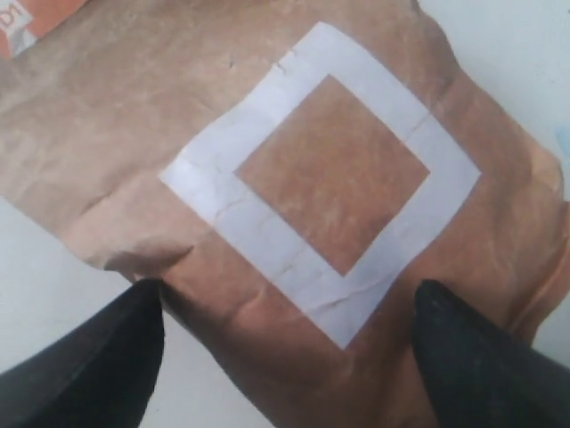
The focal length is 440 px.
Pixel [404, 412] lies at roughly 11.5 centimetres from the camera.
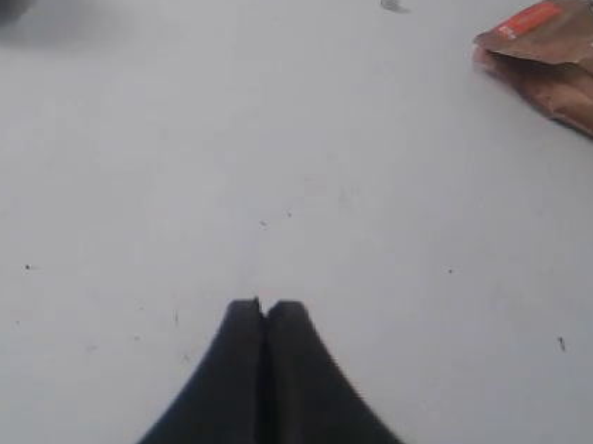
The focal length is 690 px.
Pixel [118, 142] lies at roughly 35.3 centimetres from the camera.
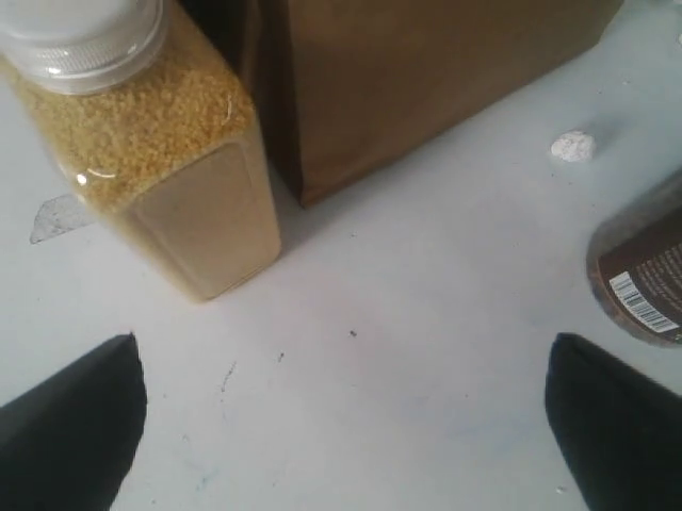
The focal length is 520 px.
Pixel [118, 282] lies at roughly 25.6 centimetres from the camera.
